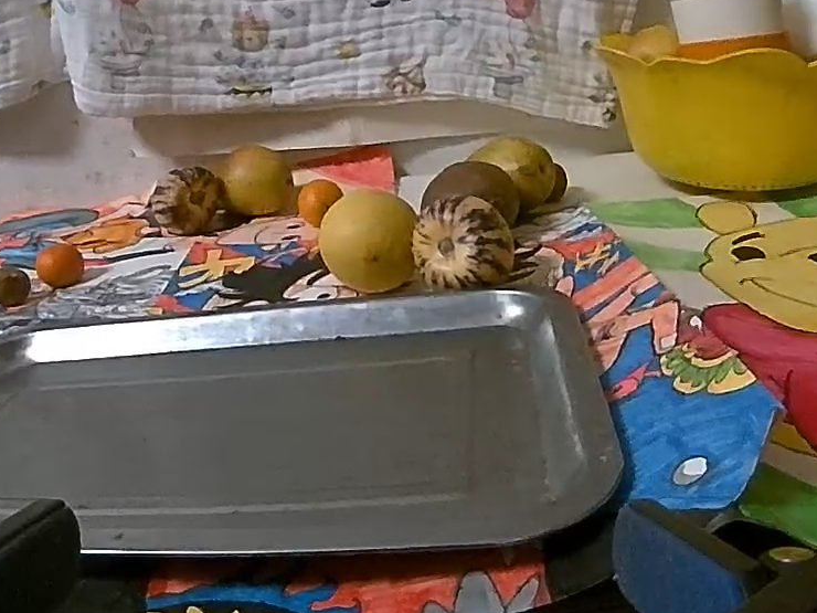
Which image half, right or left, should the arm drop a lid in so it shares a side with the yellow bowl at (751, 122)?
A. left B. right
B
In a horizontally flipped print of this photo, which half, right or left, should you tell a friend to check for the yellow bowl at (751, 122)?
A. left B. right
A
